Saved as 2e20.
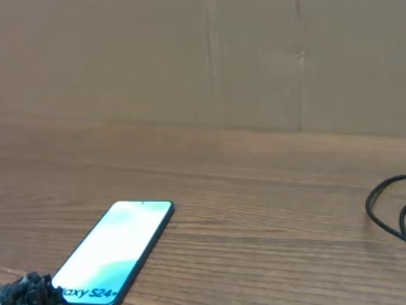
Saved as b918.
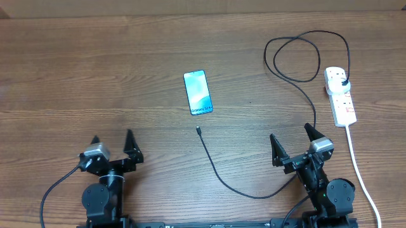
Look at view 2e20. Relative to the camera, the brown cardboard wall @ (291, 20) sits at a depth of 22.9 in.
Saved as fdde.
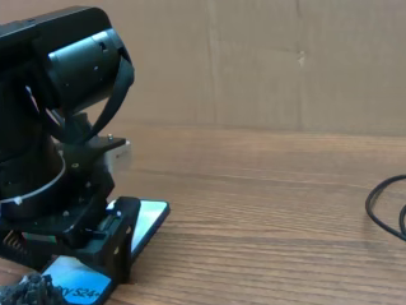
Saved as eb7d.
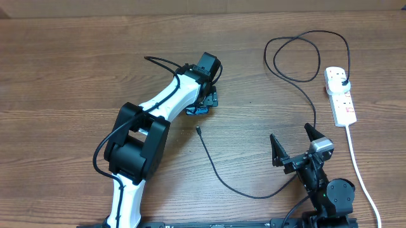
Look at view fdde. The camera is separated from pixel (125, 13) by 27.6 in.
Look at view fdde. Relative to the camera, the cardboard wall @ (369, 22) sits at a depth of 21.0 in.
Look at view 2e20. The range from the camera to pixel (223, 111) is 27.2 in.
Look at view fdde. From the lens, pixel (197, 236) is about 17.0 in away.
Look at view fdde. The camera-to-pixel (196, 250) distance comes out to 16.3 in.
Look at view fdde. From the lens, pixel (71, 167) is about 13.1 in away.
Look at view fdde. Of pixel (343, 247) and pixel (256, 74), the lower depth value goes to pixel (343, 247).
